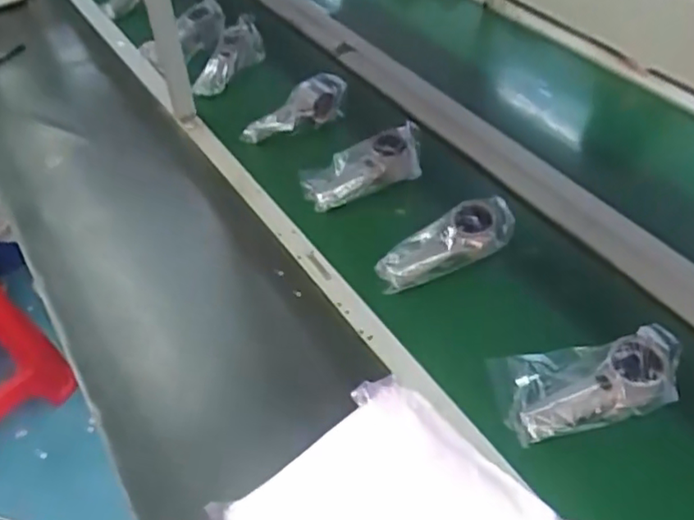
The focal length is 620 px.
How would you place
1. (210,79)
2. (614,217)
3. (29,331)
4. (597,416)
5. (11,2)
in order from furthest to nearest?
(29,331) > (11,2) > (210,79) > (614,217) > (597,416)

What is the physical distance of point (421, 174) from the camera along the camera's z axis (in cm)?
92.0

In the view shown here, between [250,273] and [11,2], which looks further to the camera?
[11,2]

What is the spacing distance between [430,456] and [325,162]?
1.605ft

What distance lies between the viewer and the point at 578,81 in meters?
1.158

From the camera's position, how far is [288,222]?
2.826ft

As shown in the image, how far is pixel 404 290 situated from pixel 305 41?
67.3 centimetres

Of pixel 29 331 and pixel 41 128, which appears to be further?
pixel 29 331

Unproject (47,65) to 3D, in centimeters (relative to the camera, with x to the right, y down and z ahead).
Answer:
(-62.0, -40.4, 129.0)

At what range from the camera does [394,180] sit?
36.15 inches

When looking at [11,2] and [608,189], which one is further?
[608,189]

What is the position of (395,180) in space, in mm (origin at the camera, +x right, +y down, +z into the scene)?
(72, -118, 921)

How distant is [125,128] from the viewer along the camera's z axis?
1116mm

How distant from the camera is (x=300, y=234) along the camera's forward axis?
852 millimetres

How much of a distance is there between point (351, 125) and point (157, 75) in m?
0.413

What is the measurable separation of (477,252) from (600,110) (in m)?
0.612

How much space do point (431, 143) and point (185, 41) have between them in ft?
1.701

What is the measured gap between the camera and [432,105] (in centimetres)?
103.9

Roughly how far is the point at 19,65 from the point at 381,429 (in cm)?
106.4

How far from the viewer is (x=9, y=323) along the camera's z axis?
1.334 metres

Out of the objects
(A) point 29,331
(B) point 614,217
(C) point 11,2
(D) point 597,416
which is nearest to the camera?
(D) point 597,416

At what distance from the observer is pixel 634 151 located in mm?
1270

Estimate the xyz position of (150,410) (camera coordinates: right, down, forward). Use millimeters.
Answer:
(-279, 214, 886)
